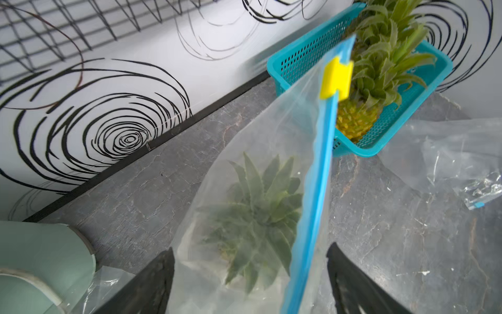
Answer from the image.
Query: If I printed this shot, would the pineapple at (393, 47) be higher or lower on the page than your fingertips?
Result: higher
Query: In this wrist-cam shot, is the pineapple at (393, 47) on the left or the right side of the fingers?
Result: right
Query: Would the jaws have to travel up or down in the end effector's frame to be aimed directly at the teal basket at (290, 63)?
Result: up
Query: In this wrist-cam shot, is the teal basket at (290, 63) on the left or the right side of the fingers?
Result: right
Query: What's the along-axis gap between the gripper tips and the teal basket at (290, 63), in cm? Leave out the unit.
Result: 38.5
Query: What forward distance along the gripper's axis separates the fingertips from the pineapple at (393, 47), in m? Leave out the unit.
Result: 0.218
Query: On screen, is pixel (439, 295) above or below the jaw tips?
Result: below
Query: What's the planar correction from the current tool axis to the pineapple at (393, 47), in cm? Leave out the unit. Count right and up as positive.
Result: (19.9, 10.7)
